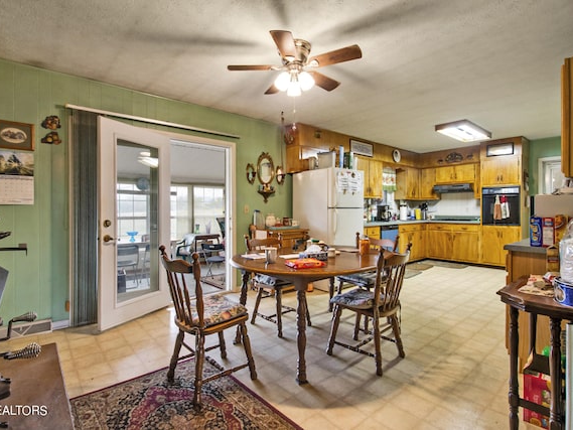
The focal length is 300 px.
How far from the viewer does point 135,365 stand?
2243mm

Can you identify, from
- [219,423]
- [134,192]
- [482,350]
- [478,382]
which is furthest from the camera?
[134,192]

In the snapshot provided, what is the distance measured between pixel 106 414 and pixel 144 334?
3.69ft

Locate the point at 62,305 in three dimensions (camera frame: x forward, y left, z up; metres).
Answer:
(2.91, 2.18, -0.88)

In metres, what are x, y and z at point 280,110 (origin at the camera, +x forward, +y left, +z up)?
(4.07, 0.09, 1.40)

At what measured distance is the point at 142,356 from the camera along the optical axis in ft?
7.76

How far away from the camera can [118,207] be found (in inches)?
123

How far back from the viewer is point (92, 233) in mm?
2996

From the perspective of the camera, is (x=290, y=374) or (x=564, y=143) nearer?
(x=564, y=143)

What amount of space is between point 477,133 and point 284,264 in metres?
4.54

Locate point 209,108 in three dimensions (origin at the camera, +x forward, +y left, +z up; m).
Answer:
(3.95, 1.00, 1.40)

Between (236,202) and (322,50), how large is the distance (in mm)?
2294

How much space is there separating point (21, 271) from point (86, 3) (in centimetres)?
232

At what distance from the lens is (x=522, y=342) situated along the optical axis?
2266 millimetres

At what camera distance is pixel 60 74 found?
112 inches

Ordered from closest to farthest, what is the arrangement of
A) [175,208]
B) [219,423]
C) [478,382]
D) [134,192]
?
1. [219,423]
2. [478,382]
3. [134,192]
4. [175,208]

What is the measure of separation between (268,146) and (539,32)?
3.20 m

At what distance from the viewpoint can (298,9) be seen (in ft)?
6.60

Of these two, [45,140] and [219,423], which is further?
[45,140]

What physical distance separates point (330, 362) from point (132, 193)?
2.64 meters

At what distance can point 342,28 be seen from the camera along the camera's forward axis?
223 centimetres

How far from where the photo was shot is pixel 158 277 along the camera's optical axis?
349 centimetres
